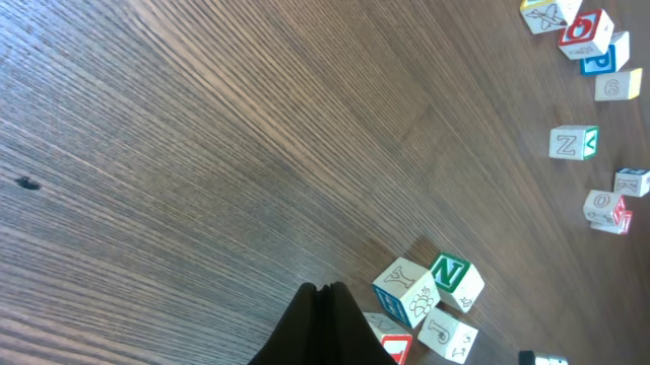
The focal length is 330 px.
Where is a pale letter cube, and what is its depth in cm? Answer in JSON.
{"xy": [459, 282], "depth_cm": 24.1}
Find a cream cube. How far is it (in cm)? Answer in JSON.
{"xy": [404, 284], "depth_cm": 21.8}
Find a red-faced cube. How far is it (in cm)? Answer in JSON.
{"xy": [585, 39], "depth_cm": 29.6}
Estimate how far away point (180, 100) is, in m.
0.15
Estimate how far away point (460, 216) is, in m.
0.28
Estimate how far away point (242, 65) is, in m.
0.16
